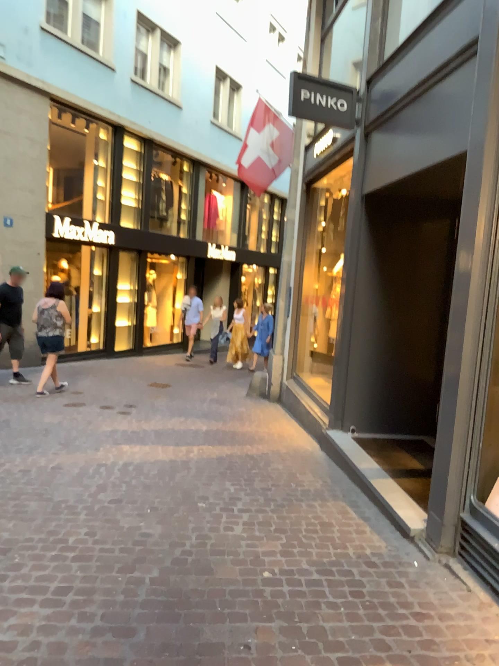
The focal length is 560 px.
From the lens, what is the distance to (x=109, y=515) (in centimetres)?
341

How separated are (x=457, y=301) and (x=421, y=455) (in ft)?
6.62

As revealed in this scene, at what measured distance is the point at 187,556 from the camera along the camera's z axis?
9.47 feet

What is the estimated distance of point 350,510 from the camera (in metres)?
3.72

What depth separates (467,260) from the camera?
9.58ft

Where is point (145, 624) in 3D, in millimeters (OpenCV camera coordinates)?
(-419, 1214, 2264)

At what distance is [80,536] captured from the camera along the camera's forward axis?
10.1 ft

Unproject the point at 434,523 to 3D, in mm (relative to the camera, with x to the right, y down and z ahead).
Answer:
(1056, 1122, 3170)

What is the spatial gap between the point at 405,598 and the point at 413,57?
11.5 feet

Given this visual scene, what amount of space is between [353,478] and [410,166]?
7.87ft

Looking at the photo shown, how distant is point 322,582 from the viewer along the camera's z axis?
8.73 feet

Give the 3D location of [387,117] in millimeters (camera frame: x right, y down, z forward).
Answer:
(1124, -1688, 4508)

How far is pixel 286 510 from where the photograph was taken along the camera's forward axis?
12.0 feet

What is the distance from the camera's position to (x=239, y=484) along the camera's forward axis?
4.15 meters

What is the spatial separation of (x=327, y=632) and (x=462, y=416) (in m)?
1.35

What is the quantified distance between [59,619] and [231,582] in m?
0.78

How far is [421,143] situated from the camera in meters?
3.80

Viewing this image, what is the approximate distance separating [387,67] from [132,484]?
3850 millimetres
